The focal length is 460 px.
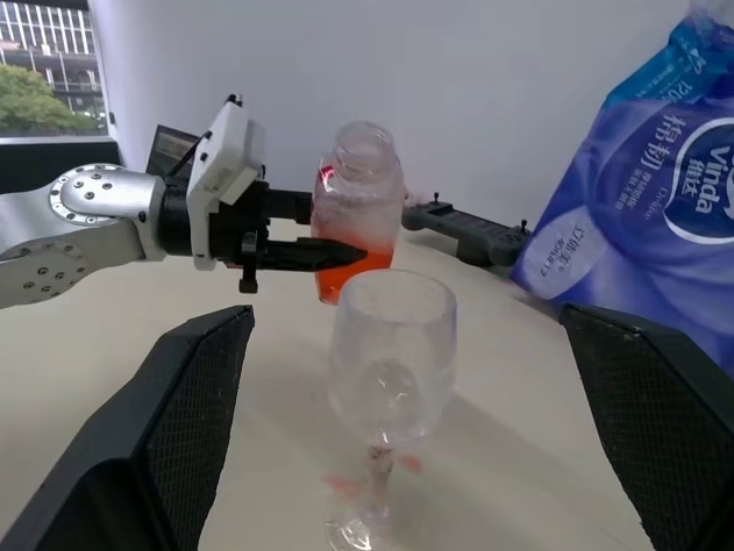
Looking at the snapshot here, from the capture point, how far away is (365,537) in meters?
0.298

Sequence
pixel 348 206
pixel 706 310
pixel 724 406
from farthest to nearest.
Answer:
pixel 706 310, pixel 348 206, pixel 724 406

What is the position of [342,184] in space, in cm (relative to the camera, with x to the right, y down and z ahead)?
(-1.7, -6.3, 31.9)

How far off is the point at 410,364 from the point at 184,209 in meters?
0.192

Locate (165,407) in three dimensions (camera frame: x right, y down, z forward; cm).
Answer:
(-2.8, 1.9, 6.3)

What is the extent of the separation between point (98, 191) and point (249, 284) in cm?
11.9

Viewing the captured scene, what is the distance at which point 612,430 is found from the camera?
0.277 feet

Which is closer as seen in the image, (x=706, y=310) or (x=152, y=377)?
(x=152, y=377)

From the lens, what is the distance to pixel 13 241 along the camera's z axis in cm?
27.5

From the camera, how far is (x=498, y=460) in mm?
371

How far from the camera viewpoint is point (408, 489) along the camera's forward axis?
336mm

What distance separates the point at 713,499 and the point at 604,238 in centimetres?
53.9

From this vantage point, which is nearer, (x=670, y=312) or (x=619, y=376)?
(x=619, y=376)

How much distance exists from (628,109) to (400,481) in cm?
51.3

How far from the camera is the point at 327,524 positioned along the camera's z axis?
304 millimetres

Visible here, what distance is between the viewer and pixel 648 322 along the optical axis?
0.082m

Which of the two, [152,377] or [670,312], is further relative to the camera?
[670,312]

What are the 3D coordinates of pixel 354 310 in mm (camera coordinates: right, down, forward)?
(-7, 19, 240)

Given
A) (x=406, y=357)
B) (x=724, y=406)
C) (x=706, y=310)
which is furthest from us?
(x=706, y=310)

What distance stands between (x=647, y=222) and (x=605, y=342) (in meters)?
0.513

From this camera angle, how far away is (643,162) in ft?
1.759

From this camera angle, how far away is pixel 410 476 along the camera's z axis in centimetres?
34.7

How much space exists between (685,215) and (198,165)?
0.495 metres
